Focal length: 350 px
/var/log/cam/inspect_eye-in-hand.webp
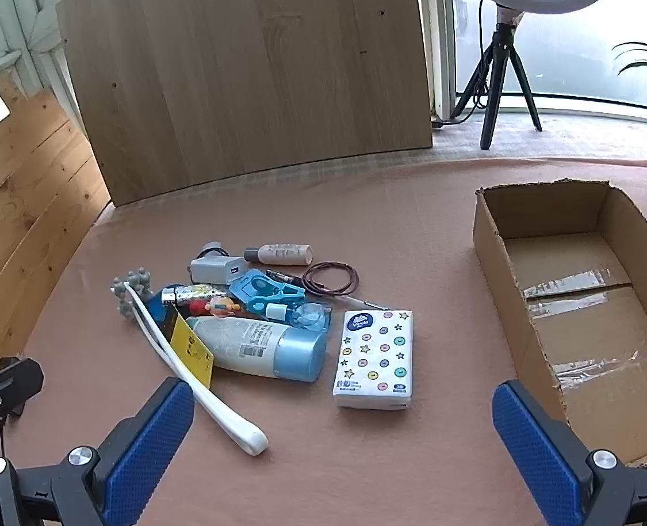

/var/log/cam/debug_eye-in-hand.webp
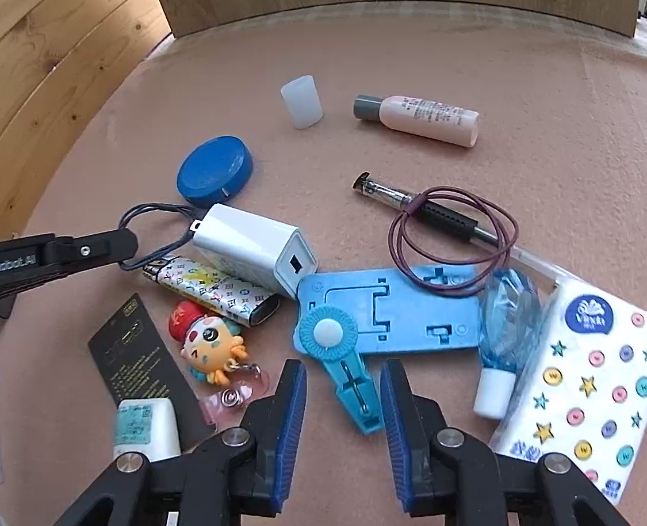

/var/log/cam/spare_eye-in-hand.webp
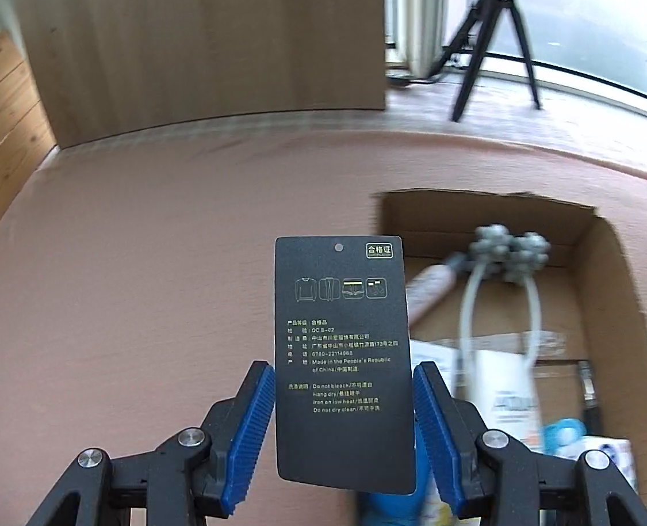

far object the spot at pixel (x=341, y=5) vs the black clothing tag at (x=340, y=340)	The spot at pixel (x=341, y=5).
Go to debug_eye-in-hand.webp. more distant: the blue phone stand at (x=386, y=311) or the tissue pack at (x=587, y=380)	The blue phone stand.
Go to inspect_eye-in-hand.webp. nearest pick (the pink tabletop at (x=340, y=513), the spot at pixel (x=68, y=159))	The pink tabletop at (x=340, y=513).
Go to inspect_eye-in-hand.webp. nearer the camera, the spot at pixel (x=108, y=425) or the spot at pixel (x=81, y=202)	The spot at pixel (x=108, y=425).
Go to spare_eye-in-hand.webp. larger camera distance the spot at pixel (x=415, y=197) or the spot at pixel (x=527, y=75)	The spot at pixel (x=527, y=75).
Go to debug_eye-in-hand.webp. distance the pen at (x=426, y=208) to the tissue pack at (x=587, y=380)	4.0 in.
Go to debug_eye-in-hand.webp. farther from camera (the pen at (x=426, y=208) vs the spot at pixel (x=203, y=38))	The spot at pixel (x=203, y=38).
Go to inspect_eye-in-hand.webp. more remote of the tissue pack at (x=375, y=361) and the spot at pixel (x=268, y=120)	The spot at pixel (x=268, y=120).
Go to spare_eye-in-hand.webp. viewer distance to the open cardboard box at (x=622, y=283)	6.7 in.
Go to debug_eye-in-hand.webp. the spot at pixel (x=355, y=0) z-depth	11.7 in.
